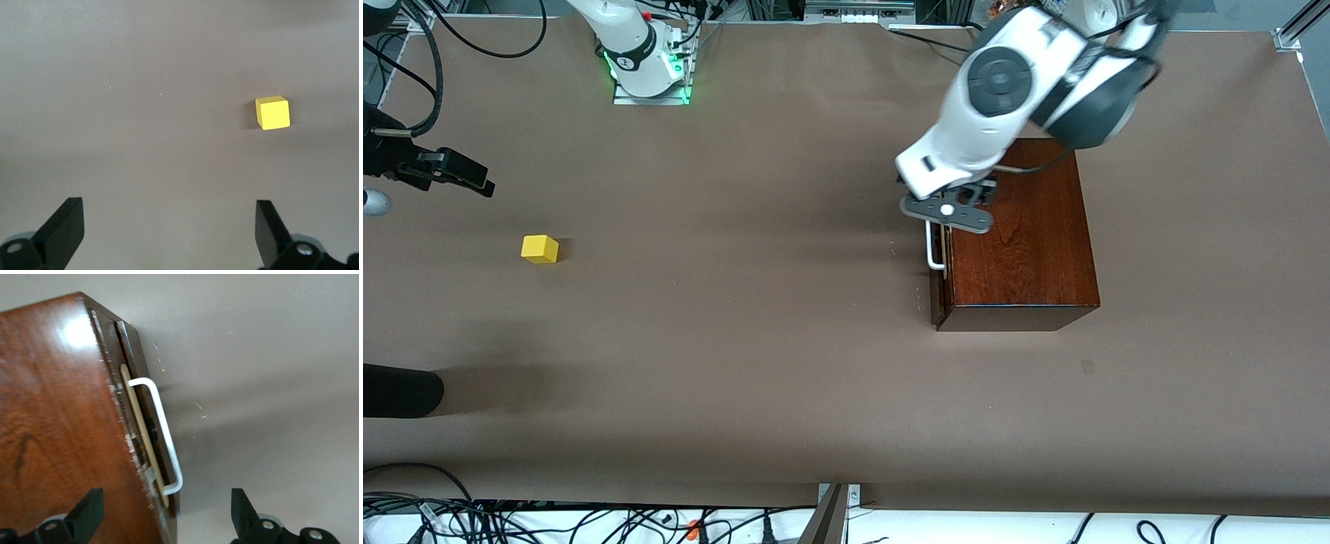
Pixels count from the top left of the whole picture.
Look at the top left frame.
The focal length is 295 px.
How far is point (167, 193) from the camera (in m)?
0.61
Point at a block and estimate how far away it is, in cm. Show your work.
Location: (273, 113)
Endpoints: (255, 115), (289, 110)
Size in the image = sqrt((289 - 255)^2 + (115 - 110)^2) = 34 px
Actual size: about 6.1 cm
Distance = focal length * actual size / size in the image = 295 * 6.1 / 34 = 52.9 cm
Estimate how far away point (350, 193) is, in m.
0.60
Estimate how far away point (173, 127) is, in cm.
58.1
